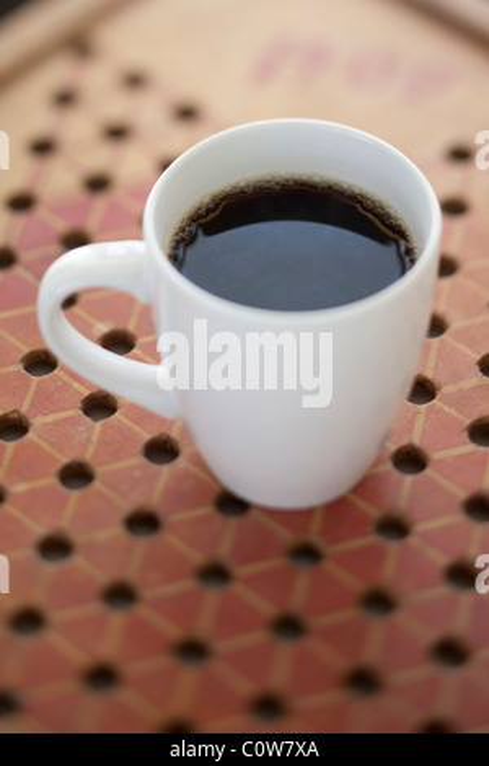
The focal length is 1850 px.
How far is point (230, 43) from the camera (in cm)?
71.4
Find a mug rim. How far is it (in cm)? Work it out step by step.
Position in the image: (290, 313)
Opposite edges: (144, 228), (440, 232)
Span in pixels = √((440 - 144)² + (232 - 228)²) = 296 px
Physical span ≈ 8.1 cm
Depth = focal length · physical span / span in pixels = 1850 · 8.1 / 296 = 50.6 cm
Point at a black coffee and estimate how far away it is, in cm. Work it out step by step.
Position in the image: (290, 245)
Opposite edges: (170, 245), (414, 248)
Span in pixels = √((414 - 170)² + (248 - 245)²) = 244 px
Physical span ≈ 7.4 cm
Depth = focal length · physical span / span in pixels = 1850 · 7.4 / 244 = 56.1 cm
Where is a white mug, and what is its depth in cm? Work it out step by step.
Position in the image: (359, 328)
Opposite edges: (242, 126), (287, 507)
Span in pixels = √((287 - 242)² + (507 - 126)²) = 384 px
Physical span ≈ 11.2 cm
Depth = focal length · physical span / span in pixels = 1850 · 11.2 / 384 = 54.0 cm
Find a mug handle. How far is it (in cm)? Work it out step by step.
Position in the image: (85, 351)
Opposite edges: (77, 248), (158, 414)
Span in pixels = √((158 - 77)² + (414 - 248)²) = 185 px
Physical span ≈ 5.4 cm
Depth = focal length · physical span / span in pixels = 1850 · 5.4 / 185 = 54.0 cm
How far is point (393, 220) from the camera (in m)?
0.556
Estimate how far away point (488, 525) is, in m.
0.562
